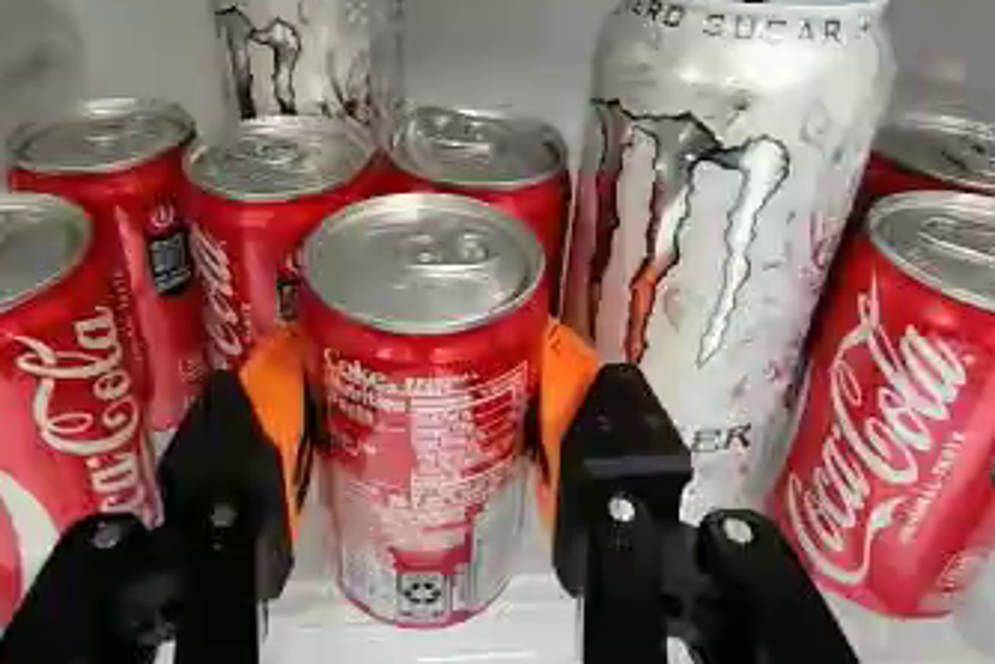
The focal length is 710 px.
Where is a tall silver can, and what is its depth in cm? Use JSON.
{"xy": [740, 72], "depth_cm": 14.7}
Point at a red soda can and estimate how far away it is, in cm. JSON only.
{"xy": [463, 269], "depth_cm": 14.1}
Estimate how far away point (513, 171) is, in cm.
19.0
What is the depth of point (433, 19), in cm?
36.9
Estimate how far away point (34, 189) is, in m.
0.20
